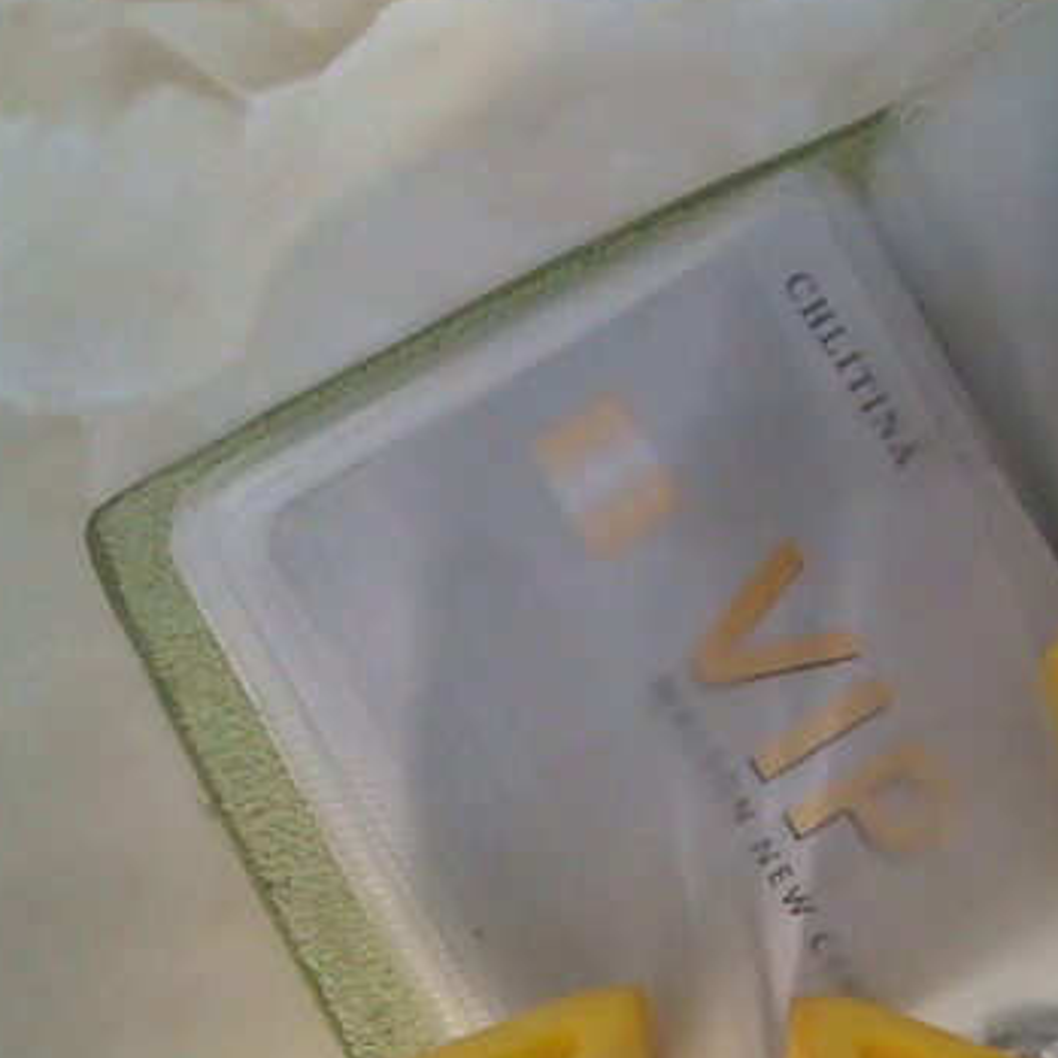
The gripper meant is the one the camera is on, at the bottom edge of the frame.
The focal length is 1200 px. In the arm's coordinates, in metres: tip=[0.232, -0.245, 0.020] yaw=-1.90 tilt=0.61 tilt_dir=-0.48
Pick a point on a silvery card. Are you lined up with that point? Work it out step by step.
Silvery card: pixel (674, 671)
Going straight down, the gripper lands at: (717, 1047)
Gap right in the picture: about -0.004 m
Gap up in the picture: about 0.030 m
Picture right, in the arm's axes = (cos(yaw), sin(yaw)) = (cos(-1.90), sin(-1.90)) = (-0.323, -0.946)
Picture up, in the arm's axes = (-sin(yaw), cos(yaw)) = (0.946, -0.323)
Move = gap right * picture right + gap up * picture up = -0.004 * (-0.323, -0.946) + 0.030 * (0.946, -0.323) = (0.030, -0.006) m
Goal = tip + move = (0.232, -0.245) + (0.030, -0.006) = (0.262, -0.251) m
Length of the move = sqrt(0.030^2 + (-0.006)^2) = 0.031 m
Lined up (within 0.02 m)? 0.031 >= 0.02, so no
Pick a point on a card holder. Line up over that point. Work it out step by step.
Card holder: pixel (244, 777)
Going straight down, the gripper lands at: (717, 1047)
Gap right in the picture: about -0.041 m
Gap up in the picture: about 0.022 m
Picture right, in the arm's axes = (cos(yaw), sin(yaw)) = (cos(-1.90), sin(-1.90)) = (-0.323, -0.946)
Picture up, in the arm's axes = (-sin(yaw), cos(yaw)) = (0.946, -0.323)
Move = gap right * picture right + gap up * picture up = -0.041 * (-0.323, -0.946) + 0.022 * (0.946, -0.323) = (0.034, 0.032) m
Goal = tip + move = (0.232, -0.245) + (0.034, 0.032) = (0.266, -0.213) m
Length of the move = sqrt(0.034^2 + 0.032^2) = 0.047 m
Lined up before moving (within 0.02 m)? 0.047 >= 0.02, so no
